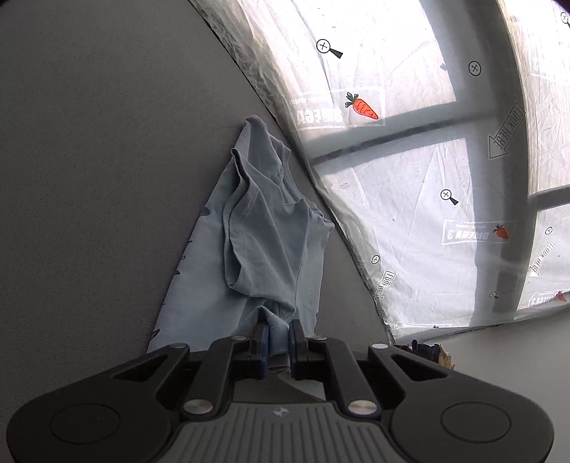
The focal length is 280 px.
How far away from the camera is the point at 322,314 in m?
0.48

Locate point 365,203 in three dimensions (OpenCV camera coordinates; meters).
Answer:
(0.188, -0.068, 0.631)

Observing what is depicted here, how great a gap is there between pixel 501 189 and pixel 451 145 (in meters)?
0.18

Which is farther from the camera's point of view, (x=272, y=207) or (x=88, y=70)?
(x=272, y=207)

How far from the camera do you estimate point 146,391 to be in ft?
0.19

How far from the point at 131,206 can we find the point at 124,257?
44mm

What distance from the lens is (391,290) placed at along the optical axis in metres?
0.84

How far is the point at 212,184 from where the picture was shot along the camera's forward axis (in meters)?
0.30

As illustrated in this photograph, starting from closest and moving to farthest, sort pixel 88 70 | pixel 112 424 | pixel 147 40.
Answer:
1. pixel 112 424
2. pixel 88 70
3. pixel 147 40

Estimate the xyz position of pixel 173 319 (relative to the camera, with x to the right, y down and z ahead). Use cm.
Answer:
(-8.8, 6.8, 20.1)

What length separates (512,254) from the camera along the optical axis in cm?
60.2

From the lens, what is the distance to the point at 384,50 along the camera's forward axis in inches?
15.45

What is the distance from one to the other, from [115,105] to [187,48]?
18.9cm

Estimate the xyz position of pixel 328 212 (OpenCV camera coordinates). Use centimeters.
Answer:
(10.3, -4.6, 65.6)

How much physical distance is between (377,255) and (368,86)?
1.501 ft

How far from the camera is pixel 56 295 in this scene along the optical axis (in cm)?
13.0

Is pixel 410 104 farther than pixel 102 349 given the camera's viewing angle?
Yes

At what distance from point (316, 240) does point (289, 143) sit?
0.20 m

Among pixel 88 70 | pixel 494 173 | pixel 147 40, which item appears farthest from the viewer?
pixel 494 173

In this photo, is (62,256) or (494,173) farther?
(494,173)

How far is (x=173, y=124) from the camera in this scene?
0.27 meters

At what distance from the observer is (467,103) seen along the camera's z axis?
404 mm

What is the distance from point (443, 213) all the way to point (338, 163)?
11.10 inches
